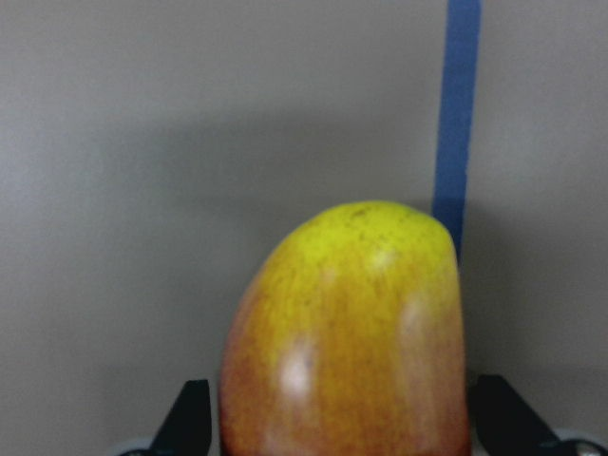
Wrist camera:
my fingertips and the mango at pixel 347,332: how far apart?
Around 6.3 cm
